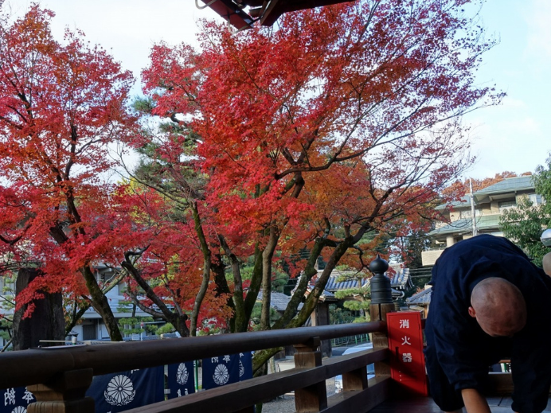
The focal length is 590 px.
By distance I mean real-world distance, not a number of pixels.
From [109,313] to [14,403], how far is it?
14.0 ft

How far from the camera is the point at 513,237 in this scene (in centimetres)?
1575

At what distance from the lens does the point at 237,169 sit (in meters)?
8.21

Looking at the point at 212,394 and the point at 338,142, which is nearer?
the point at 212,394

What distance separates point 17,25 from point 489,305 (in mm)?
7631

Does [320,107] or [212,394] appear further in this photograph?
[320,107]

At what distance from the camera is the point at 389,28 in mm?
8251

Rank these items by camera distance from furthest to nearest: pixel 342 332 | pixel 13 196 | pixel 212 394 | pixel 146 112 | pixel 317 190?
pixel 146 112 → pixel 317 190 → pixel 13 196 → pixel 342 332 → pixel 212 394

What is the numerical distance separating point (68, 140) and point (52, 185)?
69 centimetres

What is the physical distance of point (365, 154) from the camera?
9028 mm

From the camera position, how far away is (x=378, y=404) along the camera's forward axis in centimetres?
485

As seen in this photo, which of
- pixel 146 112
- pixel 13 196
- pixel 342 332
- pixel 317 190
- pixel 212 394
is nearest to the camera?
pixel 212 394

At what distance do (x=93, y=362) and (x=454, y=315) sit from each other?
1557mm

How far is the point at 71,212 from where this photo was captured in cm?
806

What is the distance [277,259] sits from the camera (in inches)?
499

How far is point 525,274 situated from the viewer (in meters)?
2.63

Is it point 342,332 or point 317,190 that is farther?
point 317,190

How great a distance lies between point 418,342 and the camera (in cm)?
533

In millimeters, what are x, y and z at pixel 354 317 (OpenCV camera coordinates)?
(3637, 5153, 27542)

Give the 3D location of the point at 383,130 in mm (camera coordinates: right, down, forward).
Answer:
(1561, -1111, 8767)

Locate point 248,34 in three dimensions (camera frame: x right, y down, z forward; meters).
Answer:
(-0.38, -2.32, 8.04)

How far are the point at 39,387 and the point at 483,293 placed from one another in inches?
66.7

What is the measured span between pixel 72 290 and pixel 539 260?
37.9 ft
